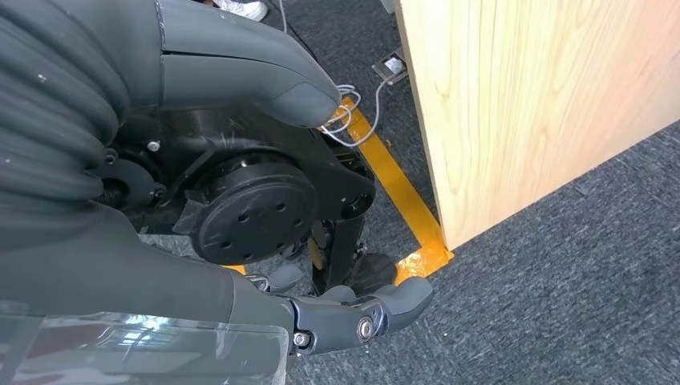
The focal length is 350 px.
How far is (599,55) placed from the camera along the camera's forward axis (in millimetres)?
411

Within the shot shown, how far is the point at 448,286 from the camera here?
705 mm

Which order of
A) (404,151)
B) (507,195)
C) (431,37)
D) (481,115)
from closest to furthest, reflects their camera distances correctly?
(431,37)
(481,115)
(507,195)
(404,151)

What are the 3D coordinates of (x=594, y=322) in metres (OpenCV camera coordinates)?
(0.447, 0.218, 0.596)

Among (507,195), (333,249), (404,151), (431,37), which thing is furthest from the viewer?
(404,151)

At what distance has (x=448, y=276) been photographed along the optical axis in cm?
71.4

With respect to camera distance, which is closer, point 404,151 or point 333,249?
point 333,249

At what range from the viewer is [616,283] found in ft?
2.01

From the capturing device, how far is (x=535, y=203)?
28.41 inches

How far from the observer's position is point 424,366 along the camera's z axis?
0.65 metres

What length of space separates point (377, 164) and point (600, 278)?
0.51 metres

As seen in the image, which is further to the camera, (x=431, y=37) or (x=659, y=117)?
(x=659, y=117)

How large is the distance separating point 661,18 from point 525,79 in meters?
0.19

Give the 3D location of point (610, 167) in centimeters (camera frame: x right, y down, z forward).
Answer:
(56.0, -6.3, 70.3)

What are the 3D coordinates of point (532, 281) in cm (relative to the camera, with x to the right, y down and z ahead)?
(37.3, 16.1, 66.0)

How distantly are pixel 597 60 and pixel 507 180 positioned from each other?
21.4 cm

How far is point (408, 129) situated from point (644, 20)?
533 mm

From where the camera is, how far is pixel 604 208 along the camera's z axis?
2.211ft

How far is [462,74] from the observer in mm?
340

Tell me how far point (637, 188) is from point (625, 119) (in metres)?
0.17

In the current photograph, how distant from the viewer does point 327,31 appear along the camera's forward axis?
44.21 inches

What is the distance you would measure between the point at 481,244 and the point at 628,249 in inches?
9.91

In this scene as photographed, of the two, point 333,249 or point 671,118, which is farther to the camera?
point 671,118
